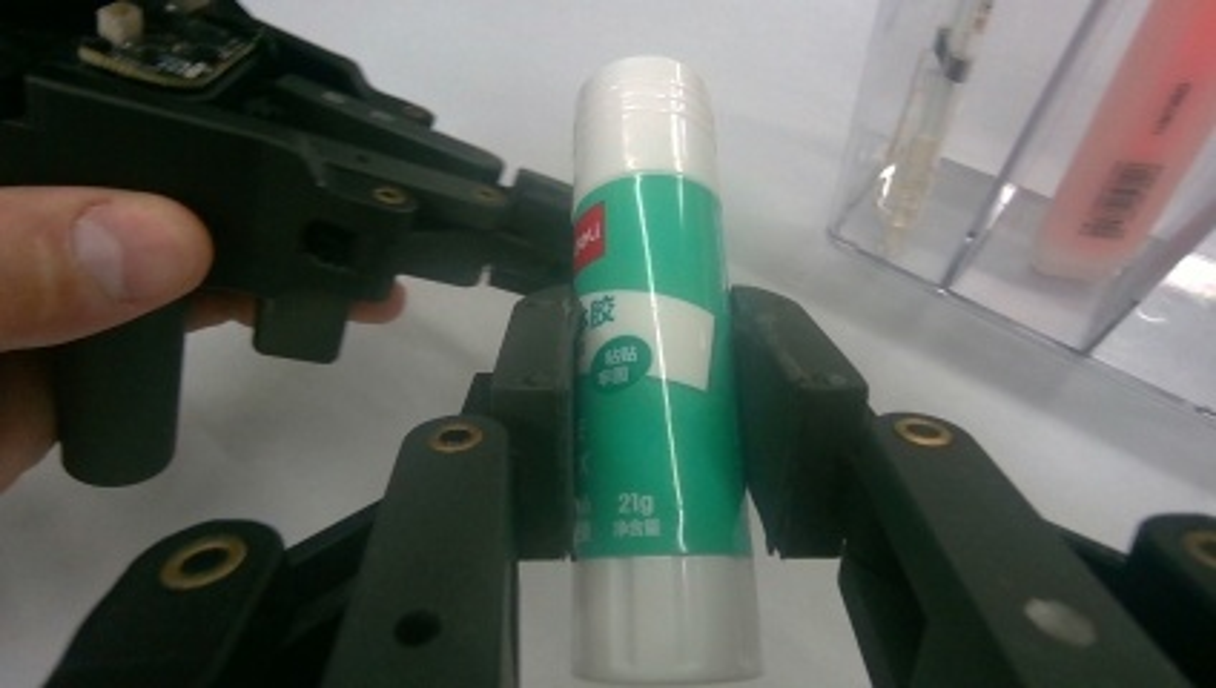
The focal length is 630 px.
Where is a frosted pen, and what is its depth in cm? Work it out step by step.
Pixel: (913, 150)
Endpoints: (903, 113), (947, 128)
Apparent span = √((947 − 903)² + (128 − 113)²) = 46 px
True span ≈ 1.2 cm
Depth = focal length × true span ÷ apparent span = 630 × 1.2 ÷ 46 = 16.4 cm
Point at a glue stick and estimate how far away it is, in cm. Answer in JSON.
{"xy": [663, 577], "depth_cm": 7.9}
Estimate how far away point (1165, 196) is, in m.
0.16
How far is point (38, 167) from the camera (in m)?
0.10
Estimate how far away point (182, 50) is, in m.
0.12
